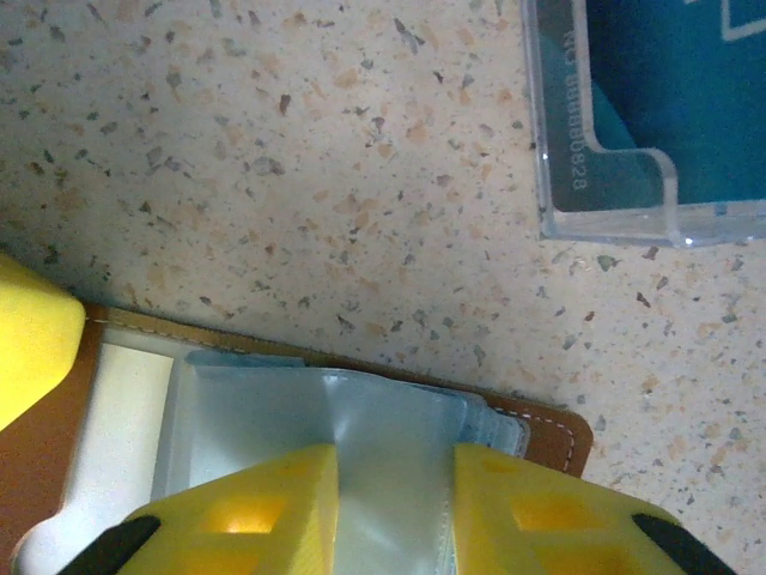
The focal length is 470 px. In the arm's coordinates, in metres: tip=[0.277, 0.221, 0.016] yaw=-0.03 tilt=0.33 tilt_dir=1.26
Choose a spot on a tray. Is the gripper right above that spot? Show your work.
Tray: pixel (599, 222)
Where the gripper would land: (391, 466)
Error right in the picture ≈ 0.036 m
Error up in the picture ≈ 0.047 m
Picture right, in the arm's axes = (cos(yaw), sin(yaw)) = (cos(-0.03), sin(-0.03)) = (1.000, -0.030)
Picture up, in the arm's axes = (-sin(yaw), cos(yaw)) = (0.030, 1.000)
Move = error right · picture right + error up · picture up = 0.036 · (1.000, -0.030) + 0.047 · (0.030, 1.000) = (0.037, 0.046) m
Target = tip + move = (0.277, 0.221) + (0.037, 0.046) = (0.314, 0.267) m
Length of the move = √(0.037² + 0.046²) = 0.059 m
Lined up (within 0.02 m)? 0.059 ≥ 0.02, so no
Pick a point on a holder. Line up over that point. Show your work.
Holder: pixel (554, 434)
Where the gripper would land: (391, 466)
Error right in the picture ≈ 0.036 m
Error up in the picture ≈ 0.002 m
Picture right, in the arm's axes = (cos(yaw), sin(yaw)) = (cos(-0.03), sin(-0.03)) = (1.000, -0.030)
Picture up, in the arm's axes = (-sin(yaw), cos(yaw)) = (0.030, 1.000)
Move = error right · picture right + error up · picture up = 0.036 · (1.000, -0.030) + 0.002 · (0.030, 1.000) = (0.036, 0.001) m
Target = tip + move = (0.277, 0.221) + (0.036, 0.001) = (0.313, 0.222) m
Length of the move = √(0.036² + 0.001²) = 0.036 m
Already lined up (within 0.02 m)? 0.036 ≥ 0.02, so no
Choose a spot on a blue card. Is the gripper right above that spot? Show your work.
Blue card: pixel (700, 83)
Where the gripper would land: (391, 466)
Error right in the picture ≈ 0.043 m
Error up in the picture ≈ 0.066 m
Picture right, in the arm's axes = (cos(yaw), sin(yaw)) = (cos(-0.03), sin(-0.03)) = (1.000, -0.030)
Picture up, in the arm's axes = (-sin(yaw), cos(yaw)) = (0.030, 1.000)
Move = error right · picture right + error up · picture up = 0.043 · (1.000, -0.030) + 0.066 · (0.030, 1.000) = (0.045, 0.065) m
Target = tip + move = (0.277, 0.221) + (0.045, 0.065) = (0.322, 0.286) m
Length of the move = √(0.045² + 0.065²) = 0.079 m
Lined up (within 0.02 m)? 0.079 ≥ 0.02, so no
